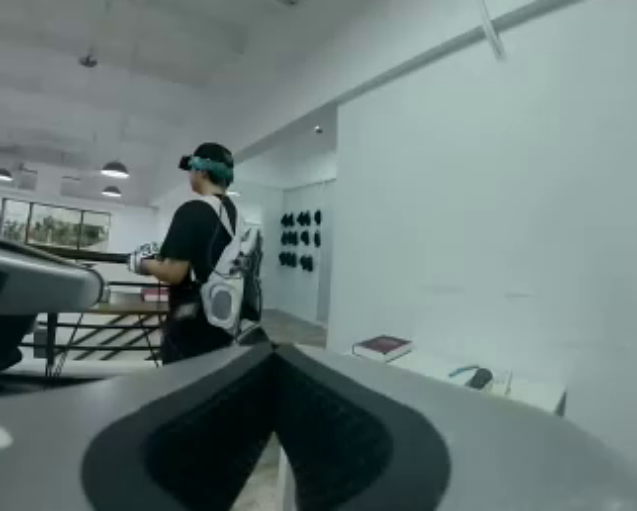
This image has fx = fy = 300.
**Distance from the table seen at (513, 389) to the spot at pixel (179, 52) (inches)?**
It's about 162.1 in.

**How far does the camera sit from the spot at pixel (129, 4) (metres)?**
1.921 m from the camera.

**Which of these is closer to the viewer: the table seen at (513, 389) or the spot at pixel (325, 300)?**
The table seen at (513, 389), it seems.

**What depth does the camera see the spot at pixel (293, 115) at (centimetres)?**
It's 201.5 cm away.

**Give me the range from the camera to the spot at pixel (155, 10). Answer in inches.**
Estimated at 81.6 in.

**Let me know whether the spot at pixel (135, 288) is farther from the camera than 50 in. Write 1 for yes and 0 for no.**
1

